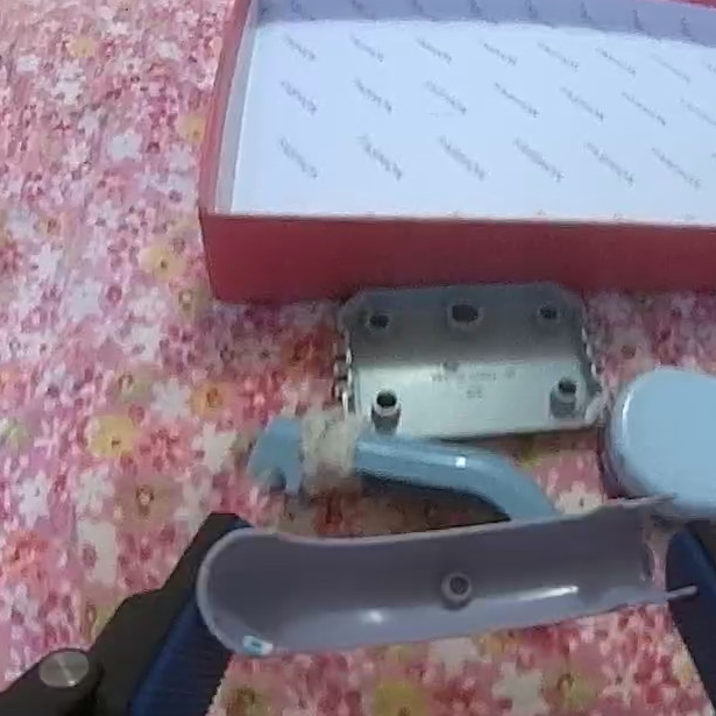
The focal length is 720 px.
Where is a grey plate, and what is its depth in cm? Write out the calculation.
Pixel: (465, 371)
Edges: (341, 366), (592, 359)
Span in the image = √((592 − 341)² + (366 − 359)²) = 251 px
Real span ≈ 6.5 cm
Distance = focal length × real span / span in the image = 720 × 6.5 / 251 = 18.6 cm
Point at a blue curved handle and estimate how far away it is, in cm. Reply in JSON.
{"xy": [417, 469], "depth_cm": 15.1}
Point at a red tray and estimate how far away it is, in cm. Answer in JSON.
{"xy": [581, 255], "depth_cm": 19.3}
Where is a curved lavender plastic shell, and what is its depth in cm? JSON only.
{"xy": [369, 580], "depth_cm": 10.0}
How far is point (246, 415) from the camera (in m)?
0.171
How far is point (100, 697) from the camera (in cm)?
7.0
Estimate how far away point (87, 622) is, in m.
0.131
